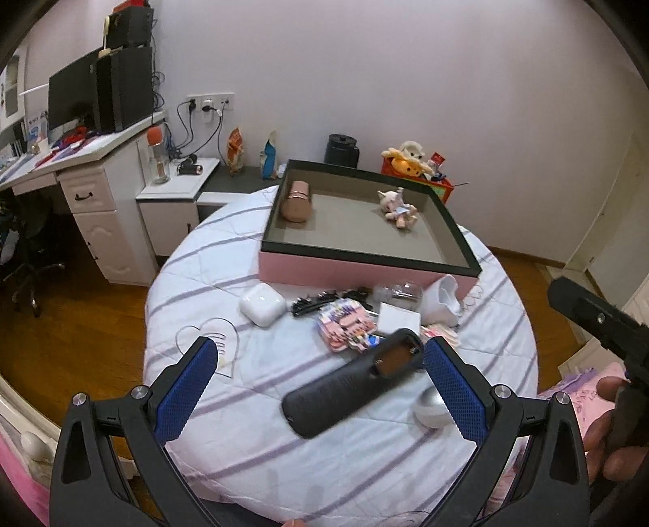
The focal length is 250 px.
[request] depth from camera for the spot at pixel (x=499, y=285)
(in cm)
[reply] 34.9 centimeters
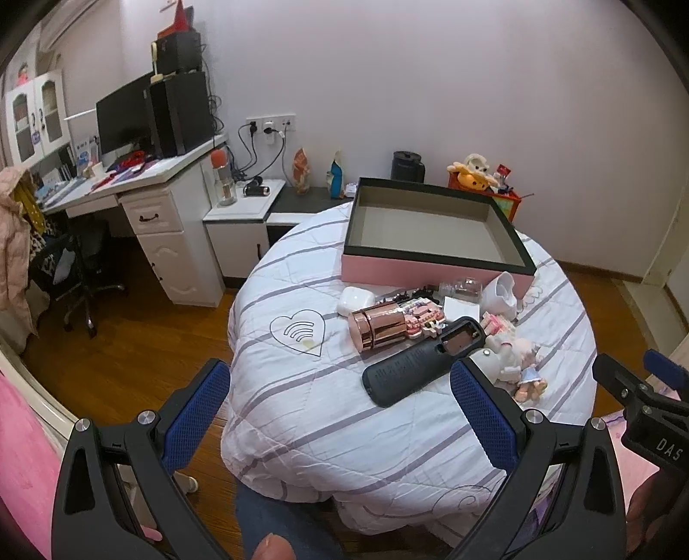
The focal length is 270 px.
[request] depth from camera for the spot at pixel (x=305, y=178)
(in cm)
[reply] 120.0 centimeters
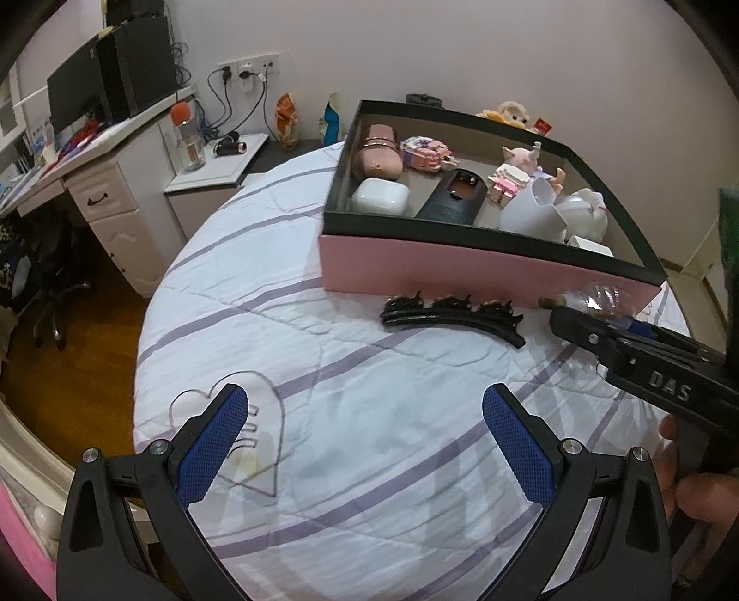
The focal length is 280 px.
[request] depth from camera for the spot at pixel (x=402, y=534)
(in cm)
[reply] 9.7 centimeters
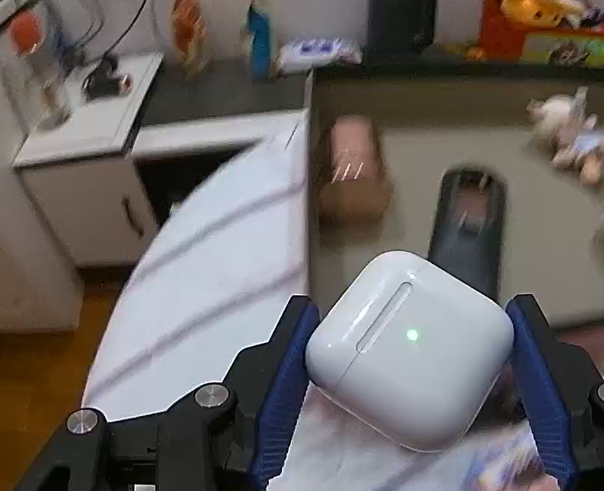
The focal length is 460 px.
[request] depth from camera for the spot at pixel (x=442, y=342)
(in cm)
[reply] 9.8 centimeters
